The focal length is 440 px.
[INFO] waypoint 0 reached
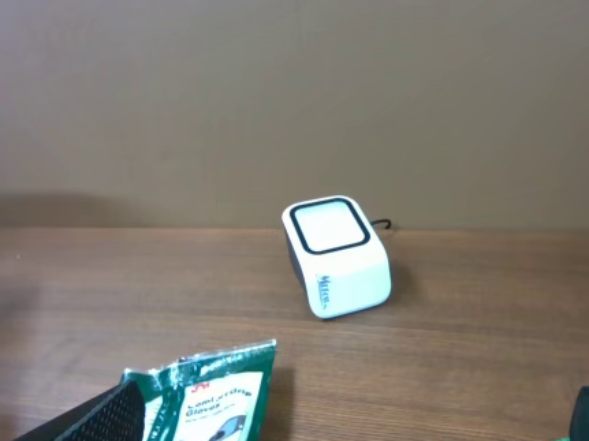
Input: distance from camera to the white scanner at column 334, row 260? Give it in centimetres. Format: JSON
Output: {"estimate_cm": 44.3}
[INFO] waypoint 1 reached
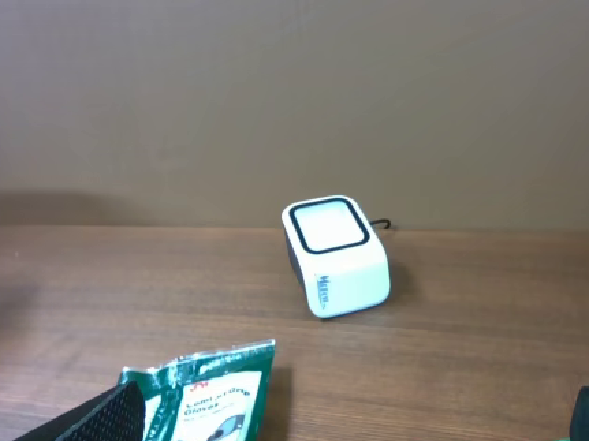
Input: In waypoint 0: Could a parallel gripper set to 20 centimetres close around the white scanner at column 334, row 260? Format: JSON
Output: {"estimate": true}
